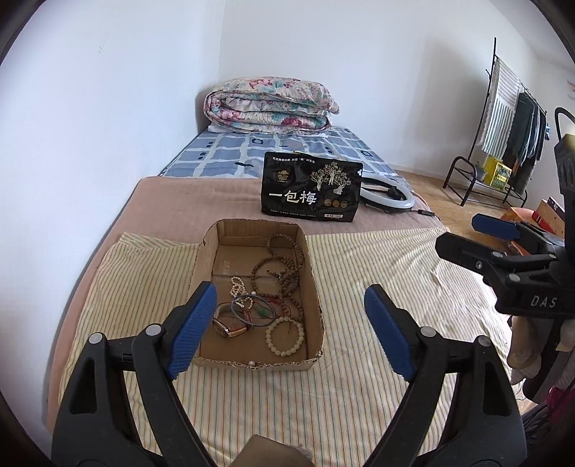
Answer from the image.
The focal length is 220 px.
Keeping the shallow cardboard box at pixel [253, 227] where it is, which way must the striped cloth at pixel [373, 265] be moved to reach it, right or left?
left

Compared to the striped cloth at pixel [373, 265], is the black snack bag at pixel [310, 190] down or up on screen?
up

With the gripper camera view in mind, would the black snack bag at pixel [310, 190] be wider than 80 mm? Yes or no?
Yes.

